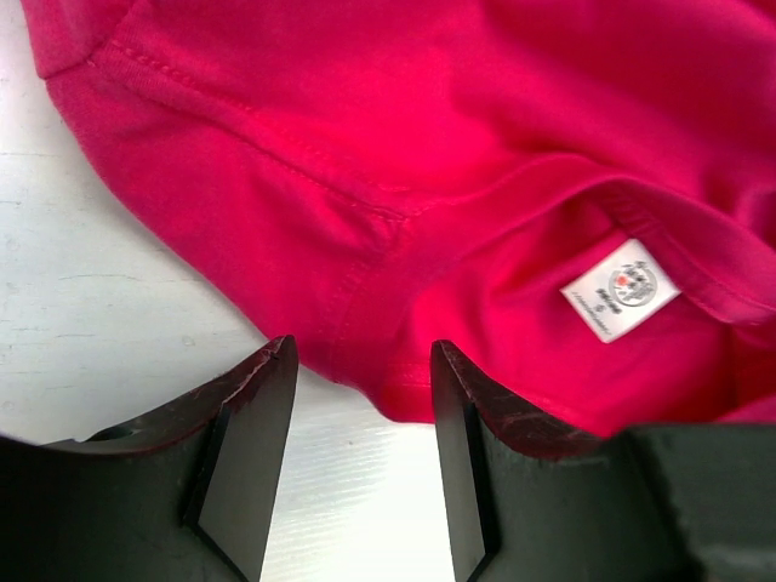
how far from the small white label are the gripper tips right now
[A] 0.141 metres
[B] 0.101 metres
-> B
